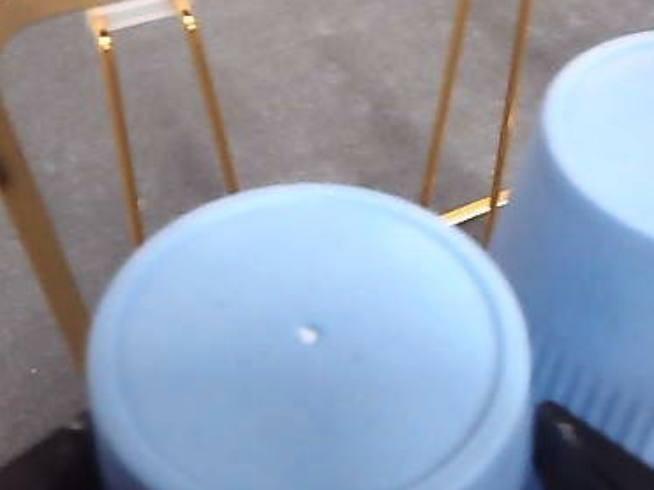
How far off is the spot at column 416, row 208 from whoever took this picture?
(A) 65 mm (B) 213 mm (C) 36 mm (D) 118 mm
D

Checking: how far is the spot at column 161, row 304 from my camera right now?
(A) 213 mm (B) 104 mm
B

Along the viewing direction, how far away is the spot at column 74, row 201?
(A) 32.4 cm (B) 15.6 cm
A

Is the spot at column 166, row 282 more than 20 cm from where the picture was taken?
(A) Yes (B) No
B

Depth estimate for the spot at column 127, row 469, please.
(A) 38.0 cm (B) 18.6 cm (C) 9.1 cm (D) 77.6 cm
C

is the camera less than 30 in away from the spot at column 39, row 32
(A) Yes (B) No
A

